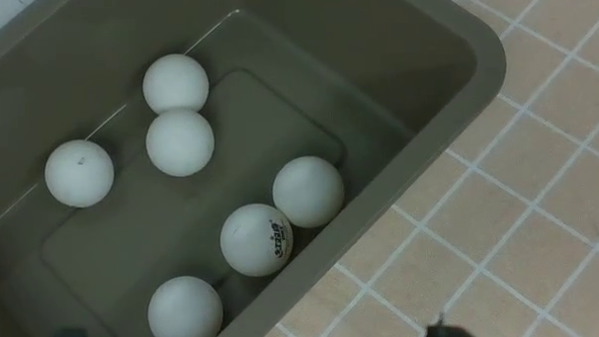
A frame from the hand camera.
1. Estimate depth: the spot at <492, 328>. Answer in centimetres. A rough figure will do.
I'd say 47 cm.
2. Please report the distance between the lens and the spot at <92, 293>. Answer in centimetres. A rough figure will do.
Its depth is about 49 cm.
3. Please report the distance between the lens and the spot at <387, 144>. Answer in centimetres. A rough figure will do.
Close to 52 cm.
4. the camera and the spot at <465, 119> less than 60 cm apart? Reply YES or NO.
YES
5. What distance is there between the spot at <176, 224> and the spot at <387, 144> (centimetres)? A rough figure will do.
Straight line: 13 cm.
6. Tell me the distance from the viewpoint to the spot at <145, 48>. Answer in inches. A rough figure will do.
It's roughly 21 in from the lens.
